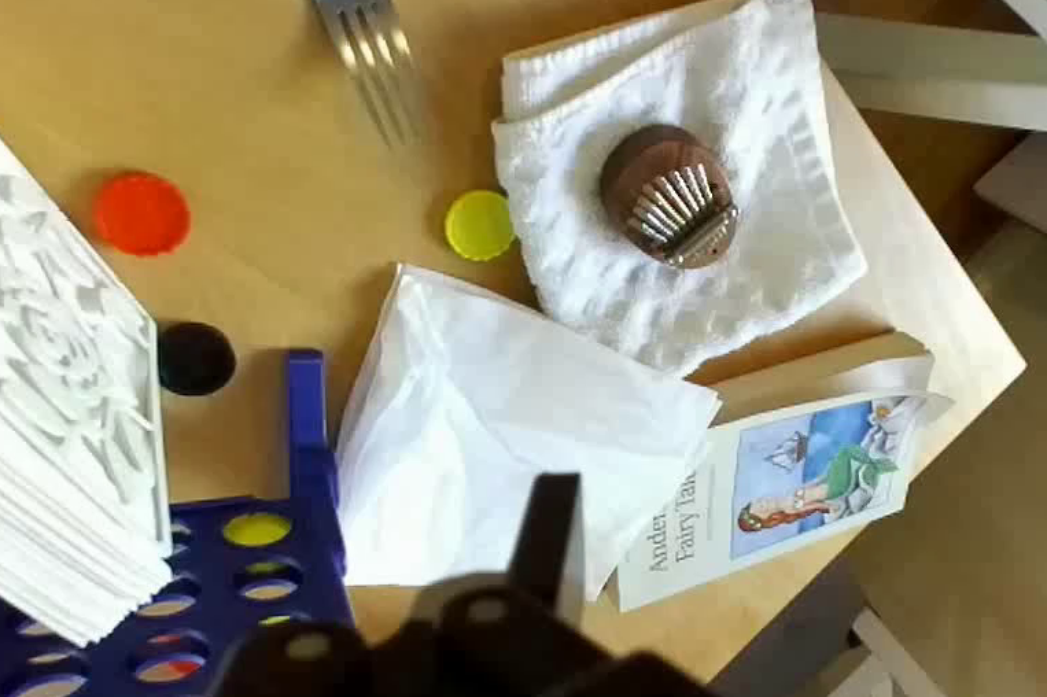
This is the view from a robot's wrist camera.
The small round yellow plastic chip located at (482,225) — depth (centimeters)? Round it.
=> I'd estimate 44 cm.
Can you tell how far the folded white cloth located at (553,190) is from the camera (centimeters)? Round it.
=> 43 cm.
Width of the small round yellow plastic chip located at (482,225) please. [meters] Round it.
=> 0.03 m wide.
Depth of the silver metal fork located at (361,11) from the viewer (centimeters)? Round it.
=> Maybe 38 cm.
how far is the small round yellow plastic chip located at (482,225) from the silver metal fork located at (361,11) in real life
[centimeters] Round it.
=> Just about 10 cm.
